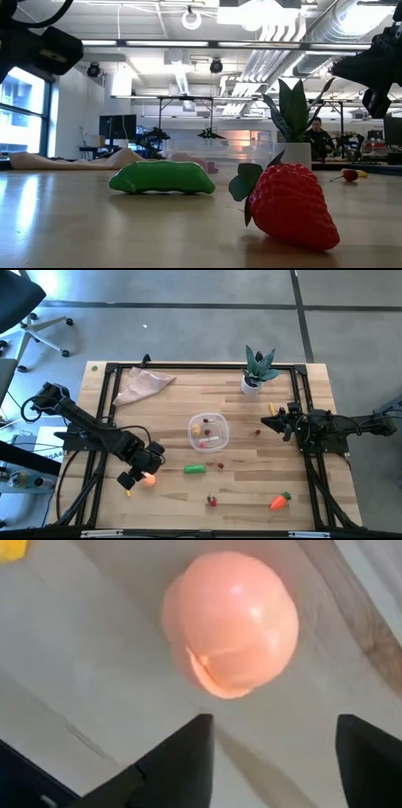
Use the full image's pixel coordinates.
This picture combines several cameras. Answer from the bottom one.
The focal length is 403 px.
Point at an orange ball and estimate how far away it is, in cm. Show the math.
Position in the image: (228, 624)
Endpoints: (194, 560), (265, 682)
Size in pixels = √((265 − 194)² + (682 − 560)²) = 141 px
True size ≈ 5.1 cm
Distance = focal length × true size / size in pixels = 403 × 5.1 / 141 = 14.6 cm
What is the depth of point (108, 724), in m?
0.232
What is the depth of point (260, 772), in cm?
24.4
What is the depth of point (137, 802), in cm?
6.0
